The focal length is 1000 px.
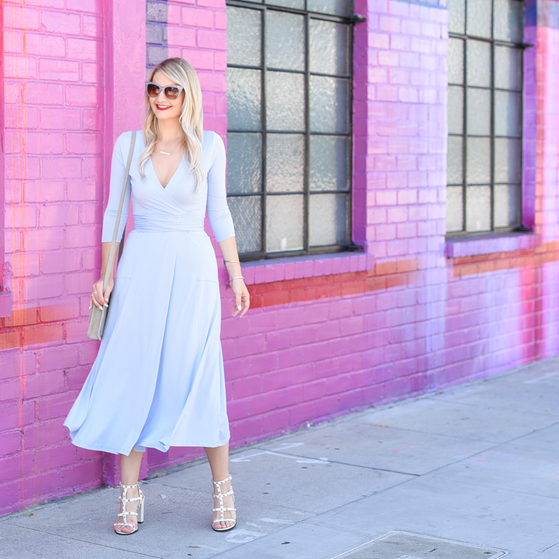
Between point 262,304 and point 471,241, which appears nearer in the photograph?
point 262,304

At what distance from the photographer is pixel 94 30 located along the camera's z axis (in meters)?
5.00

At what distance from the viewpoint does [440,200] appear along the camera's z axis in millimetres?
7809

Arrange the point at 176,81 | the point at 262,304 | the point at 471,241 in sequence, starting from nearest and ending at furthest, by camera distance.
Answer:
1. the point at 176,81
2. the point at 262,304
3. the point at 471,241

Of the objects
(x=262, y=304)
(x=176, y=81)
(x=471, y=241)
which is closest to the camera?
(x=176, y=81)

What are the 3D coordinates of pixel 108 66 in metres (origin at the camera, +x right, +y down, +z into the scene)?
(-0.86, -1.07, 5.04)

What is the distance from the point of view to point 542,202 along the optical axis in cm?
916

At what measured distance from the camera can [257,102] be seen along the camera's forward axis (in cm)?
637

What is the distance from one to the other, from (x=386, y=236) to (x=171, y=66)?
3.26 meters

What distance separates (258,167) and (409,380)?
7.17 ft

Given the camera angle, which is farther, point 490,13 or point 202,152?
point 490,13

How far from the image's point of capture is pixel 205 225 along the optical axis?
5777mm

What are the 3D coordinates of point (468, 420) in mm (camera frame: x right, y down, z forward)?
(1287, 960, 6789)

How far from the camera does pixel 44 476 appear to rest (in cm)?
492

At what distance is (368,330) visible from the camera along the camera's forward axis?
714cm

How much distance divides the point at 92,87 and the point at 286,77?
1888 millimetres

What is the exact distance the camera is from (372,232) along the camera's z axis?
23.4ft

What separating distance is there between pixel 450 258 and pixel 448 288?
237 mm

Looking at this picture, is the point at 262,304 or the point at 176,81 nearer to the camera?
the point at 176,81

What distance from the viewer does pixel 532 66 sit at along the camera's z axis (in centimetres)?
903

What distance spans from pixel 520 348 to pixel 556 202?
1.47 meters

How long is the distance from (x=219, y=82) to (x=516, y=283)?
408 centimetres

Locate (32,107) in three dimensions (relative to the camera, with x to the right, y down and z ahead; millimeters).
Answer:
(-1174, -817, 4746)
